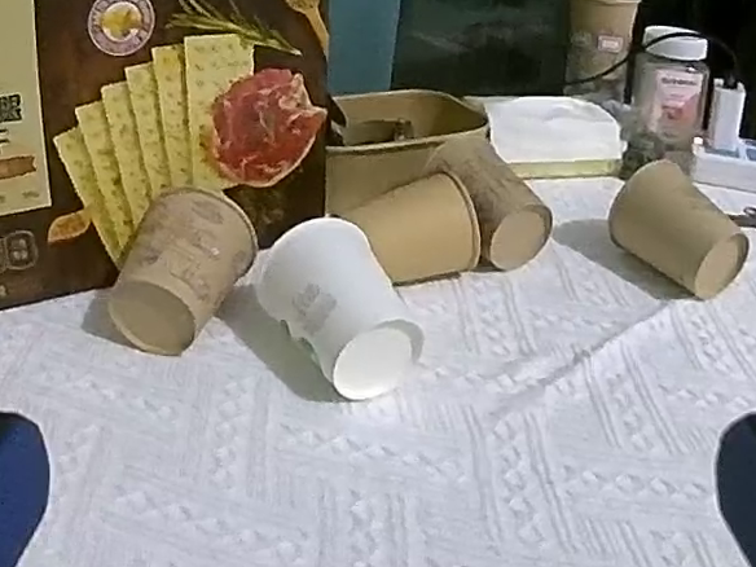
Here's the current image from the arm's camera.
- Would moving the gripper rightward in the image take it from the white cup near (326,289) toward the brown cup near (190,247)?
- no
- To slide the white cup near (326,289) horizontally in the image until it touches the brown cup near (190,247), which way does the white cup near (326,289) move, left or right?
- left
